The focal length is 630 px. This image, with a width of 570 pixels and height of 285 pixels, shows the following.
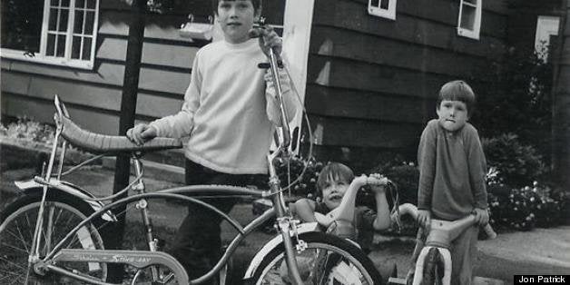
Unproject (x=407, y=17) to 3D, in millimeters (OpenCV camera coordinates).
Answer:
(605, -614, 3092)

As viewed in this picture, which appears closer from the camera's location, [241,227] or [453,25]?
[241,227]

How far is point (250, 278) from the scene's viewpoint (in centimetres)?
229

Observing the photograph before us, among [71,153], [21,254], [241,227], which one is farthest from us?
[71,153]

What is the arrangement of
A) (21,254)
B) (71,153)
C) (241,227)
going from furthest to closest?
1. (71,153)
2. (21,254)
3. (241,227)

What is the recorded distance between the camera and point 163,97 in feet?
11.1

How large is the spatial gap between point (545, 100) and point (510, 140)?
281 mm

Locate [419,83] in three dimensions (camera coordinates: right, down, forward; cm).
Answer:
(67, -29, 315)

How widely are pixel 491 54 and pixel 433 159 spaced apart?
90cm

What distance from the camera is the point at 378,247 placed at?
3012 mm

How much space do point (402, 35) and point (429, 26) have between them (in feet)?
0.46

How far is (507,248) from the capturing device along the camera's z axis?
9.70ft

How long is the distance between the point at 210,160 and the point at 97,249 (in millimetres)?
590

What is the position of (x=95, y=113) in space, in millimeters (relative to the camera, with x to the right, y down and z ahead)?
(-1071, -167, 3559)

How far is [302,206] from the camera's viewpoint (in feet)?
8.81

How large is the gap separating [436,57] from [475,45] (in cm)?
25

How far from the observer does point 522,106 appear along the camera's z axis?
3.25 metres

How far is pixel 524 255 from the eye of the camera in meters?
2.87

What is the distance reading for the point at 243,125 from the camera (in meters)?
2.52

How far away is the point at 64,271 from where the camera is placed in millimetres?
2471

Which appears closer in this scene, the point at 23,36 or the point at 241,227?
the point at 241,227

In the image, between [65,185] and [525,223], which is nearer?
[65,185]

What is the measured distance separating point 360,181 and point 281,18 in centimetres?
98
